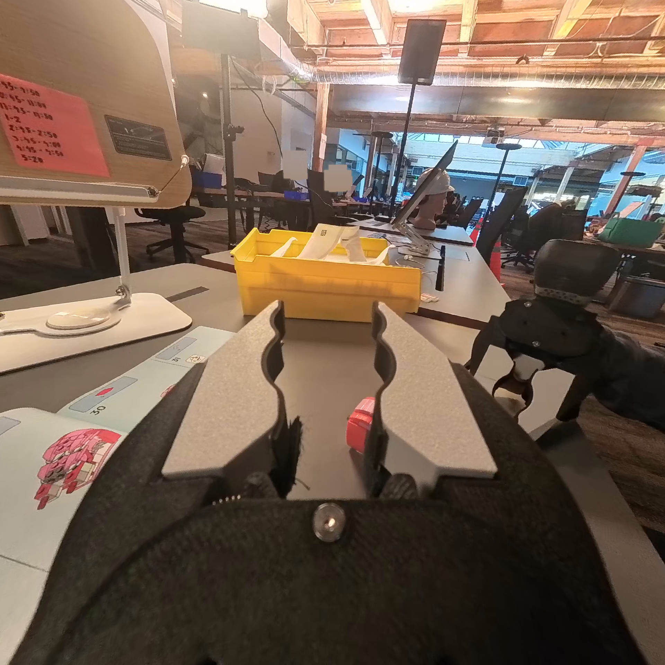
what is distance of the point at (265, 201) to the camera 9.1 feet
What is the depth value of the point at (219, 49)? 2.2 feet
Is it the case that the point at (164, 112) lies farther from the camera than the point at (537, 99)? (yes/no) no
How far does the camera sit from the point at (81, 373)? 0.9 feet
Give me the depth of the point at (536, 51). 13.3 feet
